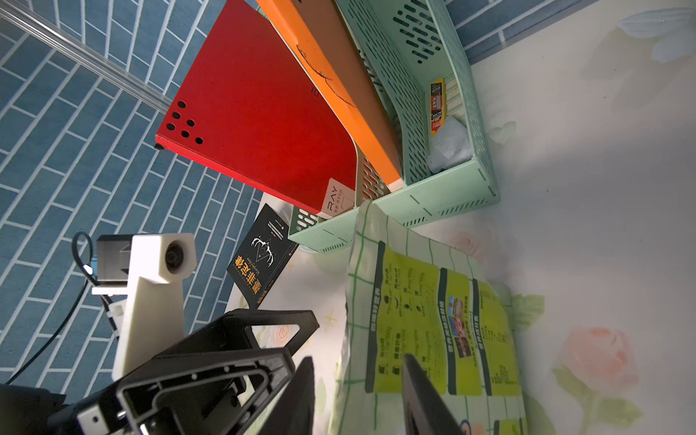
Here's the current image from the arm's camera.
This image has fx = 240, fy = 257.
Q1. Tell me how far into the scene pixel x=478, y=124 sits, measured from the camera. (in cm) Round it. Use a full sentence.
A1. The distance from the camera to pixel x=478, y=124 comes out to 33 cm.

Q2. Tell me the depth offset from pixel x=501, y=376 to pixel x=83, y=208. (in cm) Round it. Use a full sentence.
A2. In this image, pixel x=83, y=208 is behind pixel x=501, y=376 by roughly 39 cm.

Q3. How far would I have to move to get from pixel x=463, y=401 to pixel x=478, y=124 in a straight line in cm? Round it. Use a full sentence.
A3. The distance from pixel x=463, y=401 to pixel x=478, y=124 is 31 cm.

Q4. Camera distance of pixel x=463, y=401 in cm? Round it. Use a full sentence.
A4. The scene depth at pixel x=463, y=401 is 15 cm.

